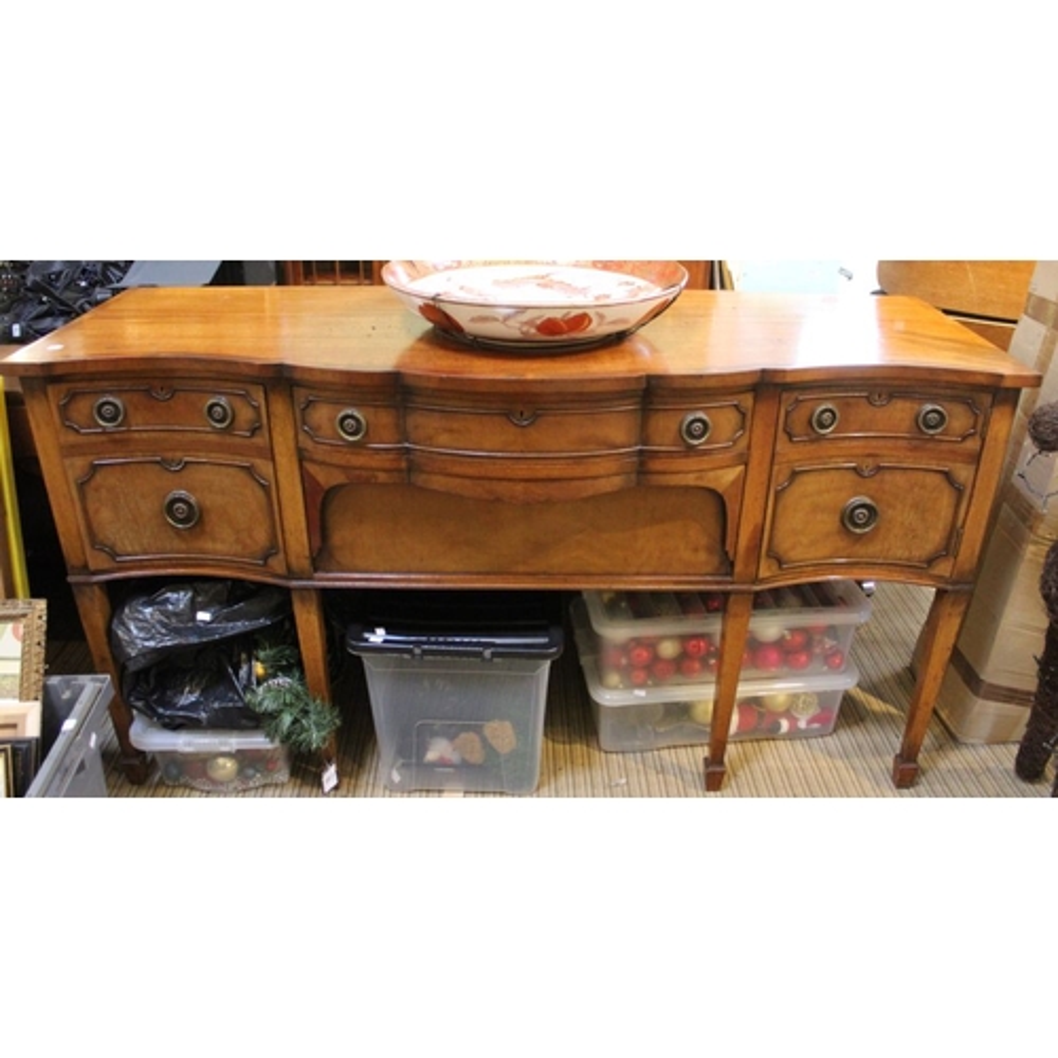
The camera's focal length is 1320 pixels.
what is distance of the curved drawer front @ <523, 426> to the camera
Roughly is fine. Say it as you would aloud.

Two hundred eighteen centimetres.

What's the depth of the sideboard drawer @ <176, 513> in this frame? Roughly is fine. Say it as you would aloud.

Two hundred thirty-one centimetres.

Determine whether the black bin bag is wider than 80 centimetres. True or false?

False.

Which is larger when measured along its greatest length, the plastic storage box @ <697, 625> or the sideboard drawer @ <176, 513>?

The plastic storage box.

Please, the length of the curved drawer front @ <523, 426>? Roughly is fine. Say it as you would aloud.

Thirty-nine centimetres.

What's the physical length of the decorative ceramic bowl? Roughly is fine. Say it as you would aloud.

Fifty centimetres.

